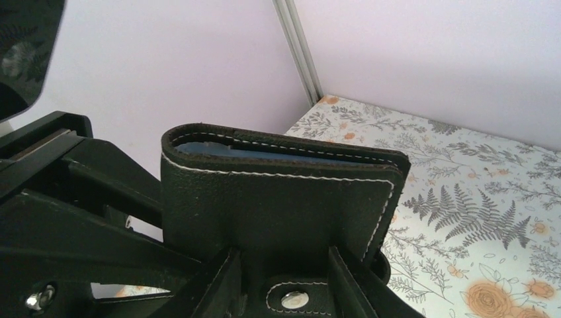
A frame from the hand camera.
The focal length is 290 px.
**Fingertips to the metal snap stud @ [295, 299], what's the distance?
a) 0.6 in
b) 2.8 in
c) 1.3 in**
a) 0.6 in

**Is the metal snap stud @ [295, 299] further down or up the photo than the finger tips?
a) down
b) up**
a) down

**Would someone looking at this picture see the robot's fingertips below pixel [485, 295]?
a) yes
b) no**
b) no

